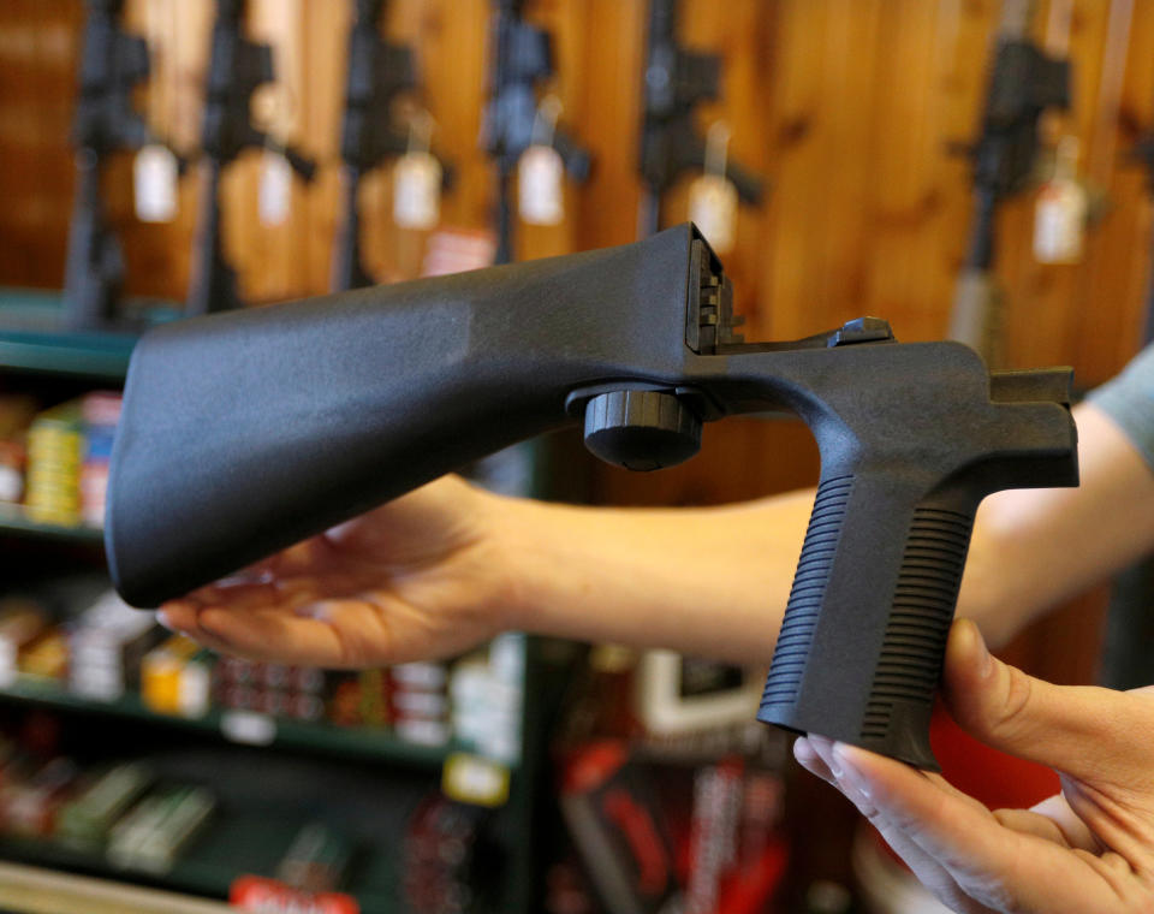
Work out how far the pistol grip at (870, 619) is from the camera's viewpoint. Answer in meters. 0.388
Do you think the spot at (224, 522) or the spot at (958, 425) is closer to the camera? spot at (958, 425)
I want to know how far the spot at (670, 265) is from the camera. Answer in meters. 0.416
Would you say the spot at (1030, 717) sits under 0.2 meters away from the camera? no
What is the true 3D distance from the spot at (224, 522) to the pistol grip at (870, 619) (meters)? 0.212
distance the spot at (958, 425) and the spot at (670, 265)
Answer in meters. 0.097
